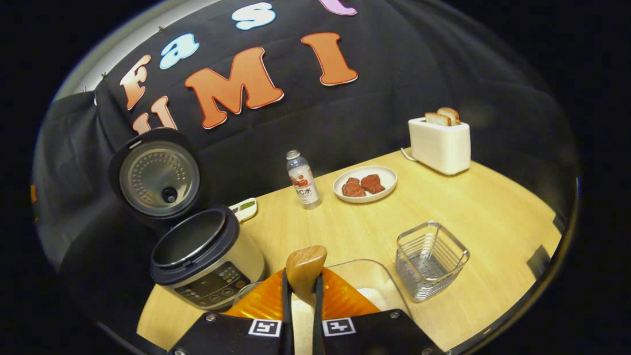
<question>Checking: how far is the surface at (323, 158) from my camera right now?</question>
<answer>30.9 in</answer>
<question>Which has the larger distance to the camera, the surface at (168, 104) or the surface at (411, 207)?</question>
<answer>the surface at (168, 104)</answer>
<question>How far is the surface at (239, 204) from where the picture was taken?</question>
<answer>29.7 in</answer>
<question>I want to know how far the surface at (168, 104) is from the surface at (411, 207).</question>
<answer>40.4 in</answer>
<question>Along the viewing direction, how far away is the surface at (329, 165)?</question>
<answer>31.5 in</answer>
